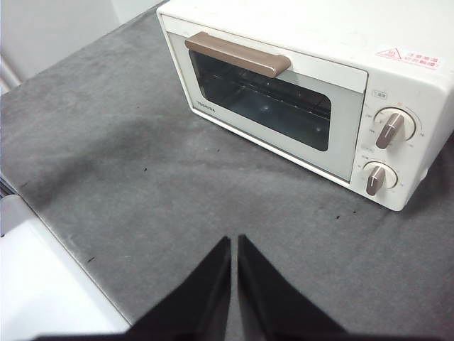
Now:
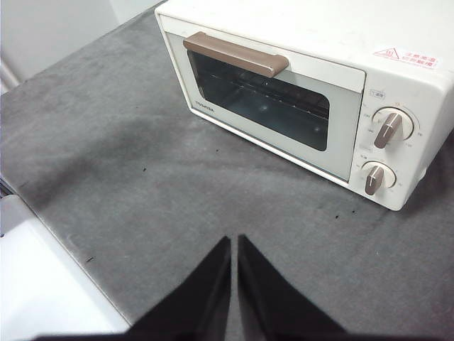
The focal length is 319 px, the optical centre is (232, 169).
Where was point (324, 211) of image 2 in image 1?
[325, 211]
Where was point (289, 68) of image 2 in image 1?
[291, 68]
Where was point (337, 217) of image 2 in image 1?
[338, 217]
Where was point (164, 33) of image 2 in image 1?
[166, 32]
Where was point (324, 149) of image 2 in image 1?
[325, 149]
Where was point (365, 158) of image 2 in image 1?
[367, 159]
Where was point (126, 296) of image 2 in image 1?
[127, 296]
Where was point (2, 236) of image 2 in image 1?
[2, 236]
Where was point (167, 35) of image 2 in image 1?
[168, 35]
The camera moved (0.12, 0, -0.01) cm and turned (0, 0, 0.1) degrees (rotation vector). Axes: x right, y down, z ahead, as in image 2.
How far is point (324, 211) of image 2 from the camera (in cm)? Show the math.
Match in image 1: (325, 211)
Lens distortion: small
With the camera's turn undone = (325, 211) rotated by (0, 0, -0.1) degrees = (325, 211)
Disparity in x = 325 − 324 = 1 px, too small to triangulate
Estimated depth ≈ 41.7 cm
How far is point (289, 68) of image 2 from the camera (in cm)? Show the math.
Match in image 1: (291, 68)
Lens distortion: small
With the camera's turn undone = (291, 68) rotated by (0, 0, -0.1) degrees = (291, 68)
Disparity in x = 291 − 289 = 2 px, too small to triangulate
Estimated depth ≈ 32.8 cm
